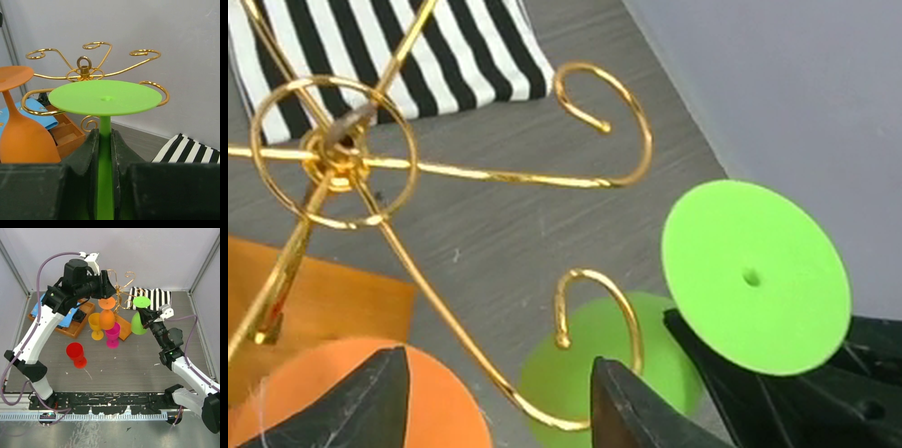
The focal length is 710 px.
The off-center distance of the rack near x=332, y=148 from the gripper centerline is 5.8 cm to the left.
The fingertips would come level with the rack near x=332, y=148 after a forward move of 10.5 cm.
